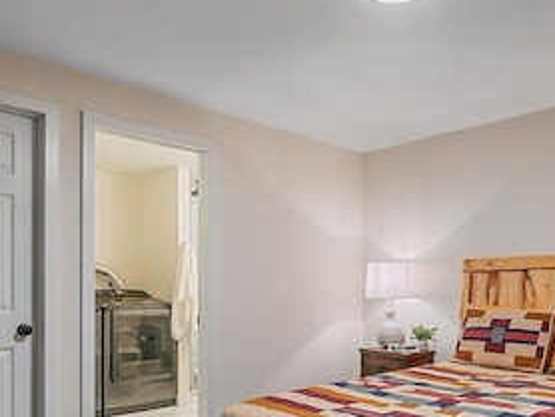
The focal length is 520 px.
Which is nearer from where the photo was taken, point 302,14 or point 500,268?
point 302,14

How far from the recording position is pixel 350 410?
1940mm

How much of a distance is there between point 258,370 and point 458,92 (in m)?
2.34

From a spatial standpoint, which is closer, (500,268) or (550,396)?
(550,396)

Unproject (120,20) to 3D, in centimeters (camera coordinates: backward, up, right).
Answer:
(-265, 82, -67)

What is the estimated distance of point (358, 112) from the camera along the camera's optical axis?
146 inches

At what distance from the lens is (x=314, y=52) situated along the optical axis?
284 centimetres

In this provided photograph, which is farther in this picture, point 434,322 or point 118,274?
point 118,274

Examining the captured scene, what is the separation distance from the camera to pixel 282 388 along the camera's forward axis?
12.6 ft

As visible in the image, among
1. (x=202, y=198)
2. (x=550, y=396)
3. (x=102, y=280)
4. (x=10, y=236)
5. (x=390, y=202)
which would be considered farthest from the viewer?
(x=102, y=280)

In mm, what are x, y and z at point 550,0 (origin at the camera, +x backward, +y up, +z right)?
(-2194, 858, 1161)

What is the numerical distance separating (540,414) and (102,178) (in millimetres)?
5105

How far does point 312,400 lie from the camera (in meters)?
2.13

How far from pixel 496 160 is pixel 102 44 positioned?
2623 mm

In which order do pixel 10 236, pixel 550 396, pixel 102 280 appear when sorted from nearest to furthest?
1. pixel 550 396
2. pixel 10 236
3. pixel 102 280

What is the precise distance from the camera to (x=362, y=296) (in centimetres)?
457

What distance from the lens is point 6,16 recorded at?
2.69 m

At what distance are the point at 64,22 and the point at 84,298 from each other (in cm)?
139

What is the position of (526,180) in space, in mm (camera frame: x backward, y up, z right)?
(-3504, 188, 1765)

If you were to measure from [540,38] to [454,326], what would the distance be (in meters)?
2.17

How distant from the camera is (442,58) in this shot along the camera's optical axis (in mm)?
2799

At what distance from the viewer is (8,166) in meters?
3.01

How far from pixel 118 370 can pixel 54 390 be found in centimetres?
205
